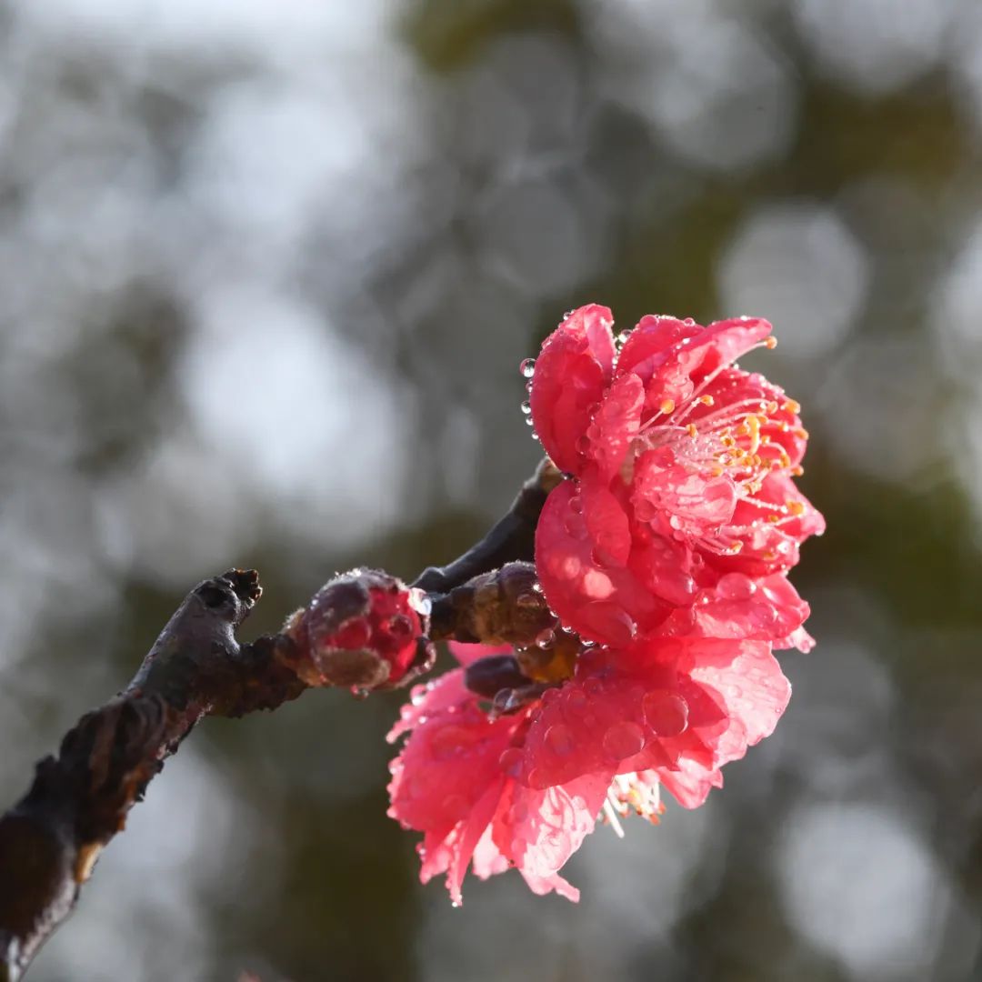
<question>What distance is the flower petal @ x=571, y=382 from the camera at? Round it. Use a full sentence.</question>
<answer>The flower petal @ x=571, y=382 is at a depth of 12 centimetres.</answer>
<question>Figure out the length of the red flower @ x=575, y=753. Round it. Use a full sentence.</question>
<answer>The longest side of the red flower @ x=575, y=753 is approximately 3 centimetres.</answer>
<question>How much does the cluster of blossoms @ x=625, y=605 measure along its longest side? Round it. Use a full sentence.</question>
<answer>Tip to tip, the cluster of blossoms @ x=625, y=605 measures about 4 centimetres.</answer>
